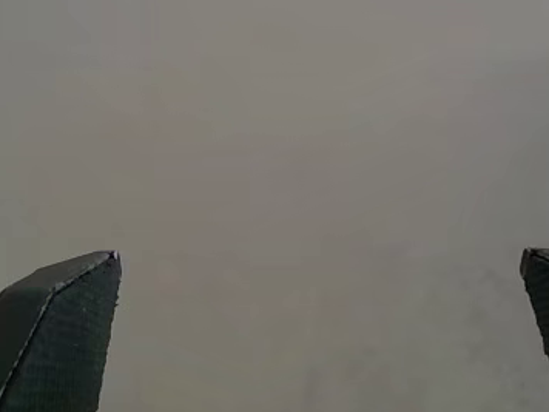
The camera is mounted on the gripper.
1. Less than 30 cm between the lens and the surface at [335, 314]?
Yes.
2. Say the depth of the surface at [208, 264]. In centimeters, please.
22.9 cm.
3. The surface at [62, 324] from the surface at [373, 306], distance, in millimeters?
153 mm.
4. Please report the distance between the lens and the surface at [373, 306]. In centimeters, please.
21.5 cm.
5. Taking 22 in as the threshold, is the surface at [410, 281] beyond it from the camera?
No.
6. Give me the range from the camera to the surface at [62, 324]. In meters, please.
0.076 m.
